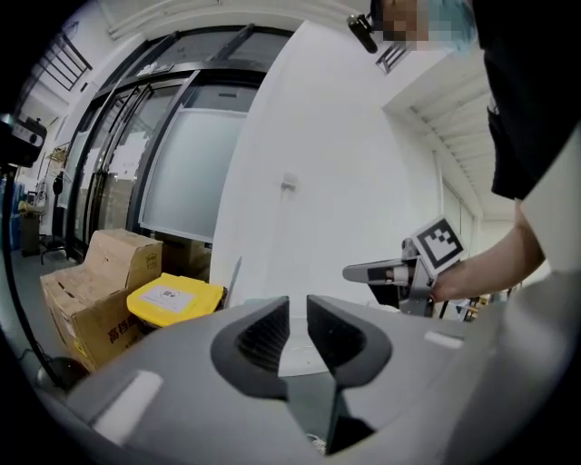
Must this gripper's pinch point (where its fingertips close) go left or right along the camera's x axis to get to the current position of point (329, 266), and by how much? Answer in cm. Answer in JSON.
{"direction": "right", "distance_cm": 24.7}

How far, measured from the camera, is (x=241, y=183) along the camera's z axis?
740mm

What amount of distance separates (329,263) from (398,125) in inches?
63.71

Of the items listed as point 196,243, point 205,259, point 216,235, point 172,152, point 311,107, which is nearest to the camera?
point 216,235

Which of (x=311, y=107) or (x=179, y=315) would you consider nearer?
(x=179, y=315)

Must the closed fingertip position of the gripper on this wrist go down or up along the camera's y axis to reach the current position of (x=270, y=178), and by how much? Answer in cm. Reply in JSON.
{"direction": "up", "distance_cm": 36.8}

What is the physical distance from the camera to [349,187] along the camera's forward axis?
892 millimetres

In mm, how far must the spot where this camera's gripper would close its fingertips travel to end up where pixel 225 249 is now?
727

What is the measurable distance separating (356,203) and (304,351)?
1.022 meters

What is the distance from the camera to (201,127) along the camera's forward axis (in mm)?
959

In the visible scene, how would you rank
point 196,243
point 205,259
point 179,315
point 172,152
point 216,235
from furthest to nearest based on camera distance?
point 205,259, point 196,243, point 172,152, point 216,235, point 179,315

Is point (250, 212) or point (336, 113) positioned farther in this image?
point (336, 113)

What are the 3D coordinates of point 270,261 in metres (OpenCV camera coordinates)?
(-0.126, 0.178, 0.793)

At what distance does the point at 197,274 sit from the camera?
1383 millimetres

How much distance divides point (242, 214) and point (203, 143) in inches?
34.88

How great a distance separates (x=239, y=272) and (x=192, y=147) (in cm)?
117.1

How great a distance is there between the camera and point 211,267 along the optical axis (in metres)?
0.708

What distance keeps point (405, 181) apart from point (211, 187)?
1.730 m

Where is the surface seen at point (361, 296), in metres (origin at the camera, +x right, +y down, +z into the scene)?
(0.549, 0.512, 0.942)

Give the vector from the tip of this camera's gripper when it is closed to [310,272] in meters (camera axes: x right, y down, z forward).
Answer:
(0.110, 0.213, 0.736)

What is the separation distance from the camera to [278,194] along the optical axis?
0.794 meters

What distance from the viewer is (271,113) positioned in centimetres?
76.5

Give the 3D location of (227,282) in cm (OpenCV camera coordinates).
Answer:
(-37.4, 30.3, 72.9)

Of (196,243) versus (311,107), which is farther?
(196,243)

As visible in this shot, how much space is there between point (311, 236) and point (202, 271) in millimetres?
1488

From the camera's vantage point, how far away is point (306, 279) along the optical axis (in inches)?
33.13

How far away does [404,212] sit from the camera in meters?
1.027
